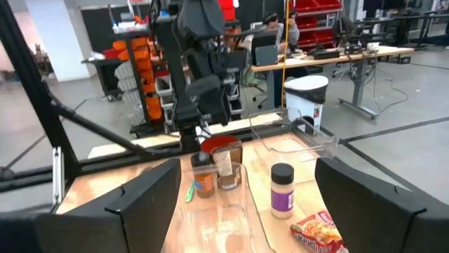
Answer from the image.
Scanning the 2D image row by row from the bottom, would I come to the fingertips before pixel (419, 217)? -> no
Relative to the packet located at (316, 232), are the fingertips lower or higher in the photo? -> higher
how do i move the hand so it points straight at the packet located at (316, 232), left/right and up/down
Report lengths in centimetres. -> 14.3 to the right, 24.6 down
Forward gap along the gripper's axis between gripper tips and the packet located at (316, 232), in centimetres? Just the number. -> 20.0
